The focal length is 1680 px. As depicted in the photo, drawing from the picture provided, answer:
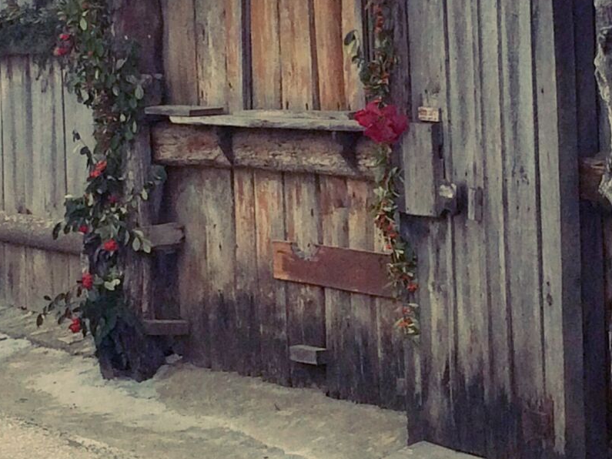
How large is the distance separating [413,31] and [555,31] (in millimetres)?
879

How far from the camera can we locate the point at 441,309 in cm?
700

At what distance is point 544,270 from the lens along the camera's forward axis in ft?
21.1

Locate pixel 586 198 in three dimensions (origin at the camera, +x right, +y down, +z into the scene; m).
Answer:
(1.07, -0.12, 6.37)

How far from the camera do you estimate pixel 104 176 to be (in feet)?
29.1

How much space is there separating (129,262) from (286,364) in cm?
111

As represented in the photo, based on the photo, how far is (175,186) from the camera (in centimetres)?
892

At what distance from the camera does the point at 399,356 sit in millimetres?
7718

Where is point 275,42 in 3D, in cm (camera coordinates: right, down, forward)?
(-15, -90, 815)

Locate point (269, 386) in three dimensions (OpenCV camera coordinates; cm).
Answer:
(-18, 78, 843)

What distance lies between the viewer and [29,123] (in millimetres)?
10487

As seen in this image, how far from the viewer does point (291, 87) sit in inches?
318

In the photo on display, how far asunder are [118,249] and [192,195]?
478 mm

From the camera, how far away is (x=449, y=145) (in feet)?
22.6

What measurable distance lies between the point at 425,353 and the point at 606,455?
3.19 feet

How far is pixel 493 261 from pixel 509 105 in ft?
2.09

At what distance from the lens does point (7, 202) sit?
35.6ft

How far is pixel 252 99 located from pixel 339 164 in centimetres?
80
